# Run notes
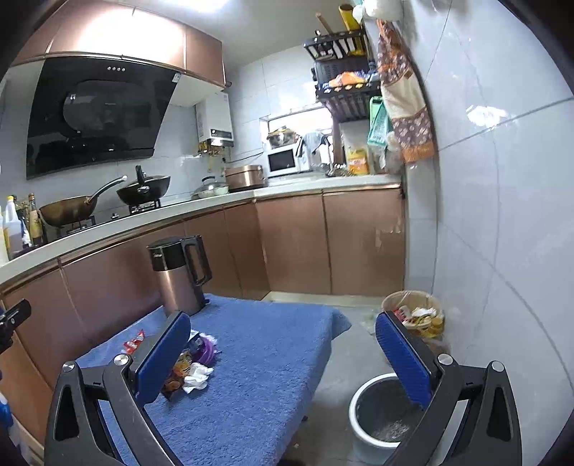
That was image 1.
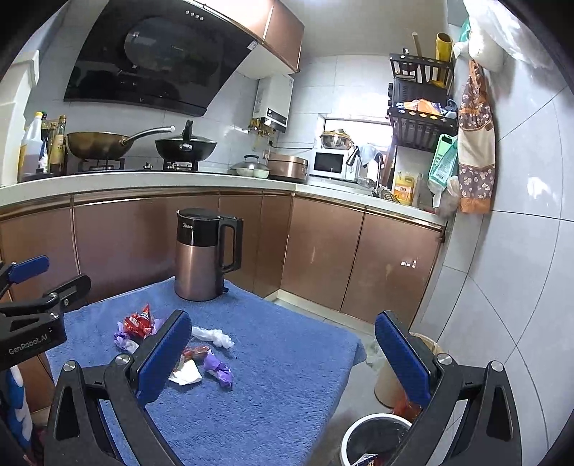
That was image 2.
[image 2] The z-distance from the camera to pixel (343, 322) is 130 centimeters.
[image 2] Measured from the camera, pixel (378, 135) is 150 centimeters away.
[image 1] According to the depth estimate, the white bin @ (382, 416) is 50 centimeters from the camera.
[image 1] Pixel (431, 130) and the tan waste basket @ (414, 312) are 77 centimeters apart.
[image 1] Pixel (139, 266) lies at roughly 68 centimeters from the camera.
